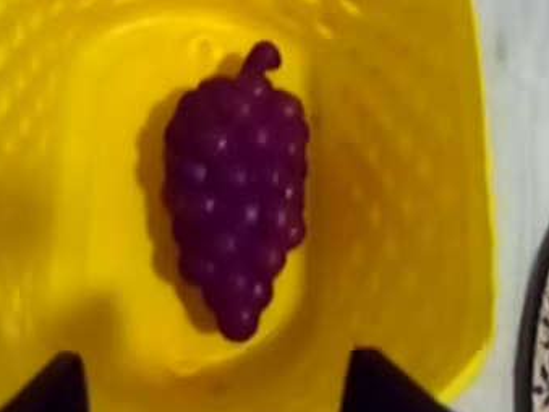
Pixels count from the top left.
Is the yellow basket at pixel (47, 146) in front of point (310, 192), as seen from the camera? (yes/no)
Yes.
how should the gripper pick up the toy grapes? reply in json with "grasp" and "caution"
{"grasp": "close the fingers across the narrower width of the bunch, around its middle", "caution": "squeeze gently and avoid bumping the basket walls"}
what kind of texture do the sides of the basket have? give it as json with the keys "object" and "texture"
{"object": "basket", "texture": "repeating dimpled pattern"}
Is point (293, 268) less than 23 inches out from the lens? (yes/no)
Yes.
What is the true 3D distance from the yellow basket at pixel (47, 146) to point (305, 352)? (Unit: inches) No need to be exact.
6
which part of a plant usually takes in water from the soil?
the roots usually take in water from the soil.
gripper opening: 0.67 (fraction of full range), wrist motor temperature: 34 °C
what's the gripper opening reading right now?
the gripper opening reads 0.67 of its full range.
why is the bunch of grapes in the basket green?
it isn't green, the bunch of grapes is dark purple.
